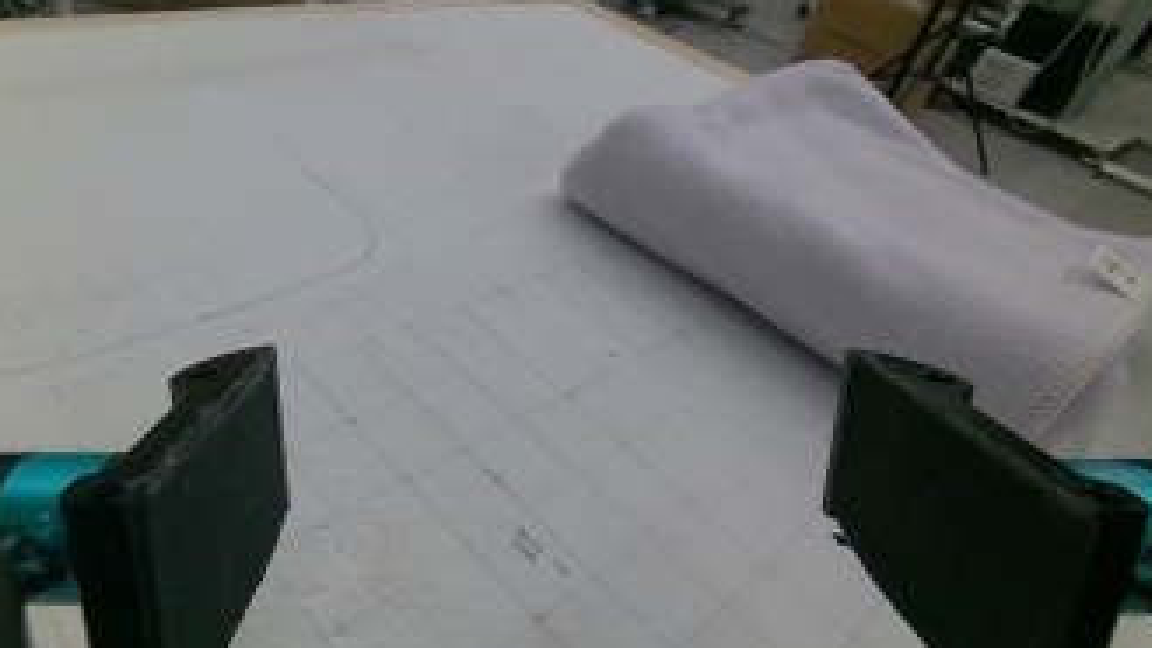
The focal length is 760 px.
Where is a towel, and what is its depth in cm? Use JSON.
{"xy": [779, 187], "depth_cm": 26.2}
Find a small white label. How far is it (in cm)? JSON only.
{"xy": [1108, 264], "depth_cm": 25.7}
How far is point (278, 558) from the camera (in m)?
0.165
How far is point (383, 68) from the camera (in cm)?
39.9
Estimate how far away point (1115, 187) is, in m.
2.611
